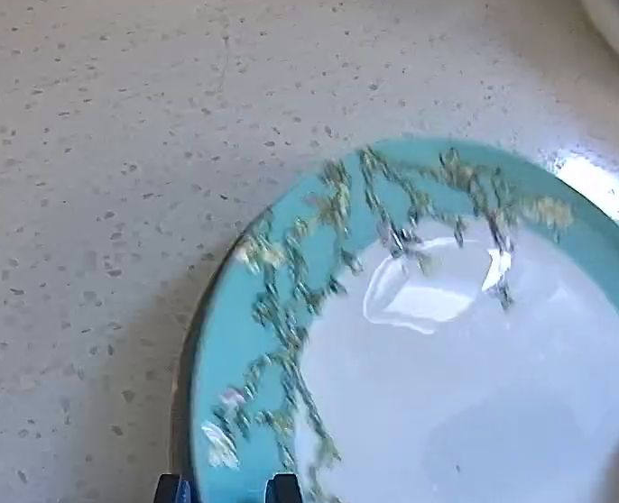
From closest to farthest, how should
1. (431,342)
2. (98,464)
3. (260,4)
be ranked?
(98,464) < (431,342) < (260,4)

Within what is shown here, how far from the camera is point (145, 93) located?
0.216 meters

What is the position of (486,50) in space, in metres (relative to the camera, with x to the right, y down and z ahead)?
(0.101, -0.117, 0.291)

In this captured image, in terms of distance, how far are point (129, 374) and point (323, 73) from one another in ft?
0.528

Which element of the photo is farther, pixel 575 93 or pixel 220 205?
pixel 575 93

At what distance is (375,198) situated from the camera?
0.659 feet

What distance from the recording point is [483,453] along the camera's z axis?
6.96 inches

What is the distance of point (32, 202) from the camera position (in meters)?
0.181

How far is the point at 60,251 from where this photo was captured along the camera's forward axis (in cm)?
17.5

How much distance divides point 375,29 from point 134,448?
0.234m

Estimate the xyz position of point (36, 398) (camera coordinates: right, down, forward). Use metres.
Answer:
(-0.082, 0.042, 0.149)

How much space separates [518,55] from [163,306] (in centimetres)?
25.3

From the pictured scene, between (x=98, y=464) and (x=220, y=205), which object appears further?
(x=220, y=205)

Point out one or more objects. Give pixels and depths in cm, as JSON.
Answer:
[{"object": "blossom branch", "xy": [284, 313], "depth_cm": 17.3}]

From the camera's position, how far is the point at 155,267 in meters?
0.180

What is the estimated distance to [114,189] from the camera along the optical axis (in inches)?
7.52

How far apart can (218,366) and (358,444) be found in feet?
0.171

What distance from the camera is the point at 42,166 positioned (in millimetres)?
189
